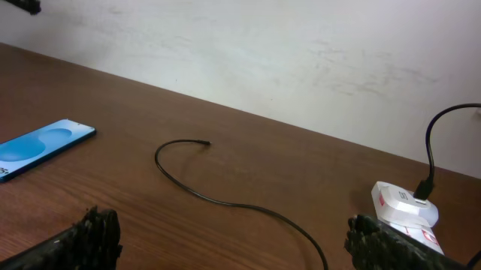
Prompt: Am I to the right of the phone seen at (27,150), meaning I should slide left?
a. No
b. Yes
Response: b.

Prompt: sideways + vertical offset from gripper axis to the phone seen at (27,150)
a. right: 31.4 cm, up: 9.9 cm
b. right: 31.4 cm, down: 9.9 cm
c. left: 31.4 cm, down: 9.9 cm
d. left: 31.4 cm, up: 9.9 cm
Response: c.

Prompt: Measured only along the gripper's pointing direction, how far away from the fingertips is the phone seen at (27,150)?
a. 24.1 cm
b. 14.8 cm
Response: a.

